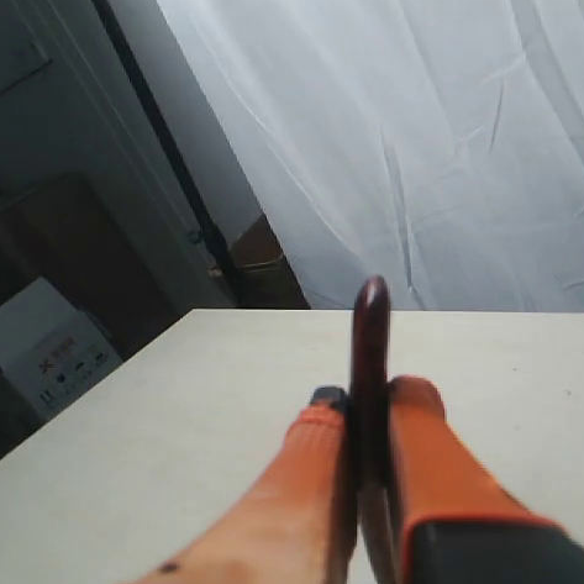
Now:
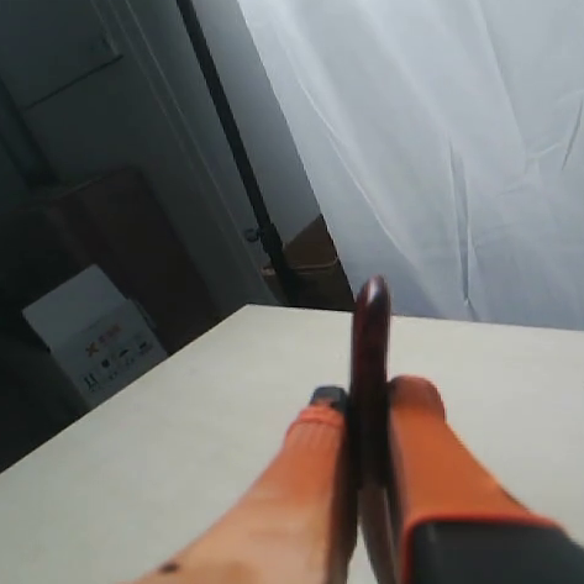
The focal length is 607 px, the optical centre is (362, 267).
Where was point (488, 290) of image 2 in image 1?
[431, 275]
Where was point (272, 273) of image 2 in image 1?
[219, 274]
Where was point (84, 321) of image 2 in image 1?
[35, 337]
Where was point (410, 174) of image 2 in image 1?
[345, 165]
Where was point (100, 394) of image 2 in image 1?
[58, 410]
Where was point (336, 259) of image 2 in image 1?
[281, 256]
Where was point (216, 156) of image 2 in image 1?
[159, 158]
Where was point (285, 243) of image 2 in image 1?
[231, 243]
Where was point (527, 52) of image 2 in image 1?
[445, 37]
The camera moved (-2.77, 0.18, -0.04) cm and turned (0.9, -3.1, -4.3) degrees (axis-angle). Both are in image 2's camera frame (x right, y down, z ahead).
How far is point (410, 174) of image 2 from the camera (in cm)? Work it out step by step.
Match in image 1: (345, 165)
Lens distortion: small
Corrected for the turn = (345, 165) rotated by (-0.9, 3.1, 4.3) degrees = (385, 175)
Shift in x = 385 - 410 = -25 px
Pixels from centre = 385 - 362 = 23 px
Depth = (focal length * move right - pixels from centre * move ahead) / shift = (607 * (-2.77) - 23 * (-0.04)) / (-25) = (-1681.39 - (-0.92)) / (-25) = -1680.47 / (-25) = 67.2 cm
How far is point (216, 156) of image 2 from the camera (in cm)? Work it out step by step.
Match in image 1: (159, 158)
Lens distortion: small
Corrected for the turn = (159, 158) rotated by (-0.9, 3.1, 4.3) degrees = (204, 156)
Shift in x = 204 - 216 = -12 px
Pixels from centre = 204 - 362 = -158 px
Depth = (focal length * move right - pixels from centre * move ahead) / shift = (607 * (-2.77) - (-158) * (-0.04)) / (-12) = (-1681.39 - 6.32) / (-12) = -1687.71 / (-12) = 140.6 cm
